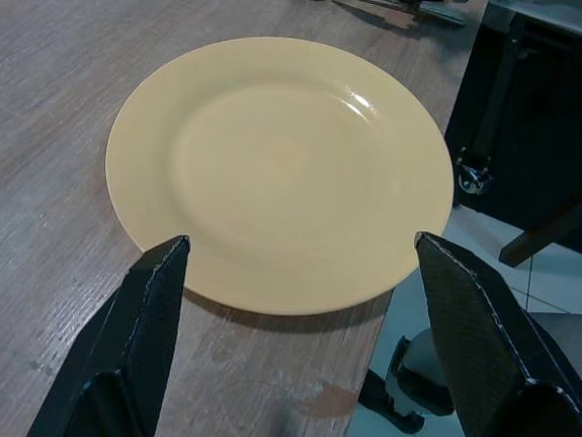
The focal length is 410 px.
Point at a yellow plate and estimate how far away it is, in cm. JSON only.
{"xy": [281, 152], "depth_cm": 26.0}
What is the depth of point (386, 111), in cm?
27.5
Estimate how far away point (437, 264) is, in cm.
9.5
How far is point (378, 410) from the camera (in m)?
0.735
